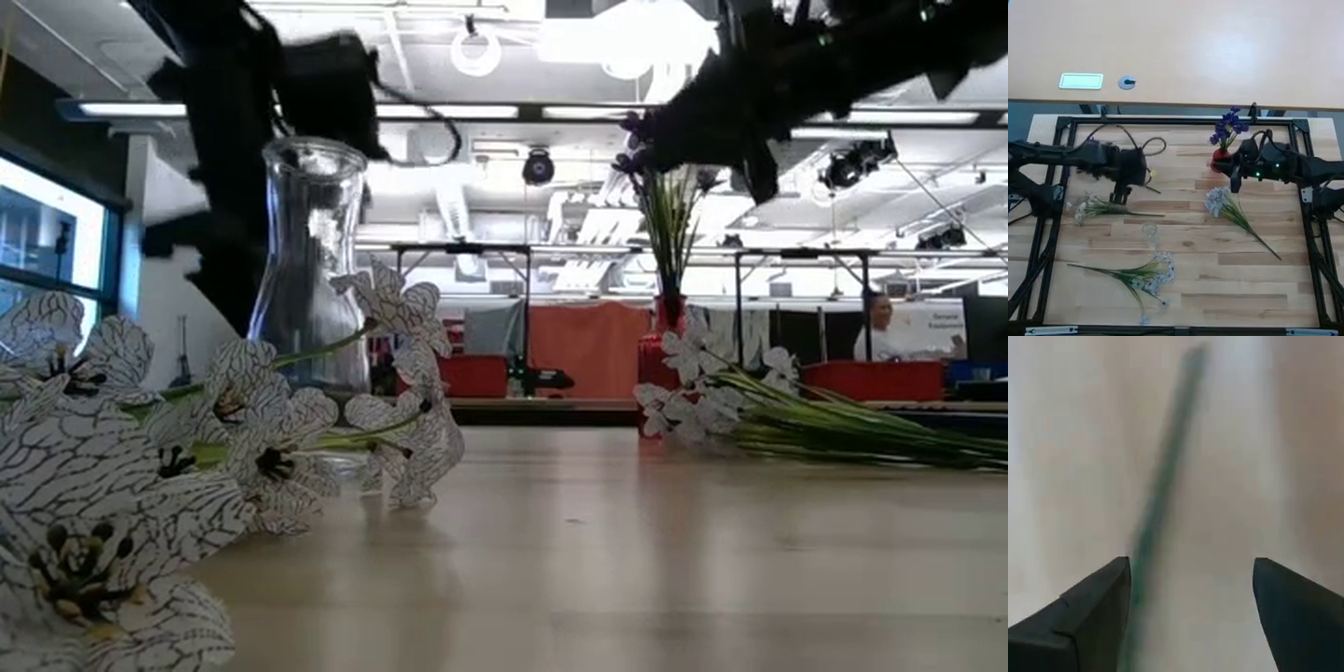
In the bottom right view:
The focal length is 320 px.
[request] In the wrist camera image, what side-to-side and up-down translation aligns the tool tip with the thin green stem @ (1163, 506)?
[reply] left: 1.2 cm, up: 0.2 cm
